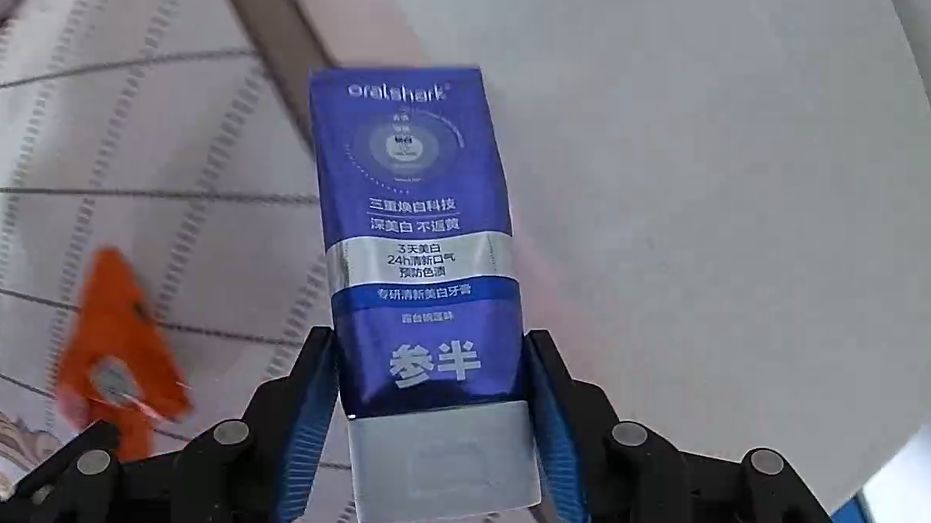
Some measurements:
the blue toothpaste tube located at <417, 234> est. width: 4.6 centimeters
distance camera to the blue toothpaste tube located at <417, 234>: 11.3 centimeters
